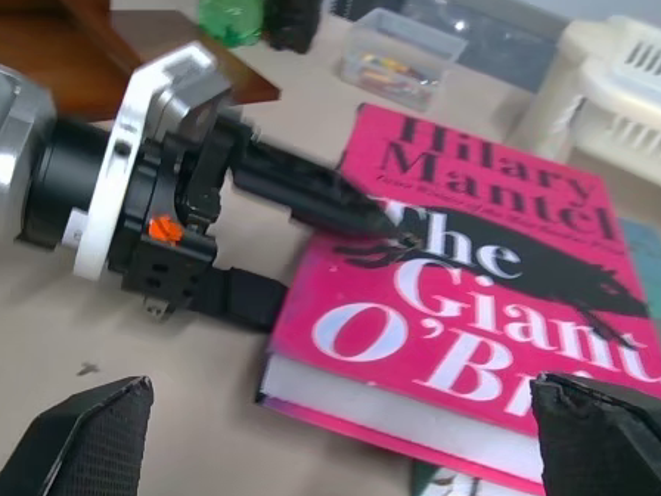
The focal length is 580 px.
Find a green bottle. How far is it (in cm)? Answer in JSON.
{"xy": [229, 3], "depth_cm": 50.9}
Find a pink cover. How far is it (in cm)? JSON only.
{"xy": [508, 284], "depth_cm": 25.5}
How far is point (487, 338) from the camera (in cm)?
22.6
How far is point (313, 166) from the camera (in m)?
0.228
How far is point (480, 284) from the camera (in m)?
0.251
